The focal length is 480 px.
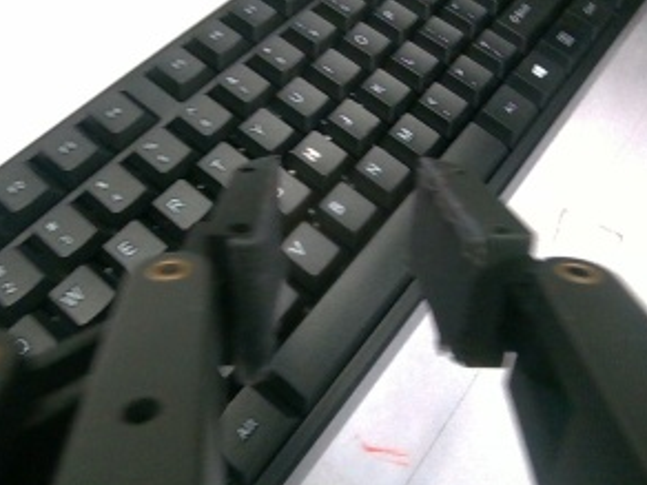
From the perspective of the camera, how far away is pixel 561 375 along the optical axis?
64mm

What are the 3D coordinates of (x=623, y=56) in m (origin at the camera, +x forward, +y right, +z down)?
(0.219, 0.136, -0.084)

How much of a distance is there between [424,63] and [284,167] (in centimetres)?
6.7

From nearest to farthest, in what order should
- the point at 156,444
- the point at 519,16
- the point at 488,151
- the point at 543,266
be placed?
the point at 156,444
the point at 543,266
the point at 488,151
the point at 519,16

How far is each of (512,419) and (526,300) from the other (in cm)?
8.6

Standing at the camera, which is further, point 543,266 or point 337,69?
point 337,69

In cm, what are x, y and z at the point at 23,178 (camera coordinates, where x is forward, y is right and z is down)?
(14.3, -9.1, -1.9)

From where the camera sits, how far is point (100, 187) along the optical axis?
14.4 centimetres

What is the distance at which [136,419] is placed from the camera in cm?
5.6

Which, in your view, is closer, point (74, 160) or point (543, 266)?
point (543, 266)

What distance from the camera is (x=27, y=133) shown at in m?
0.174

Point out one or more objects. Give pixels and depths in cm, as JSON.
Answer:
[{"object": "keyboard", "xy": [289, 87], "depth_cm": 16.6}]

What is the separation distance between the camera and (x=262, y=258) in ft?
0.275

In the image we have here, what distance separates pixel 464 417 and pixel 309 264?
66 mm

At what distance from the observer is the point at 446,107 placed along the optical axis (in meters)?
0.171

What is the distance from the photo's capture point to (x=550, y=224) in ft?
0.581

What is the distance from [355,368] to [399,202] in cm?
5.6

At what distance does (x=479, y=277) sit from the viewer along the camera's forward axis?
80mm
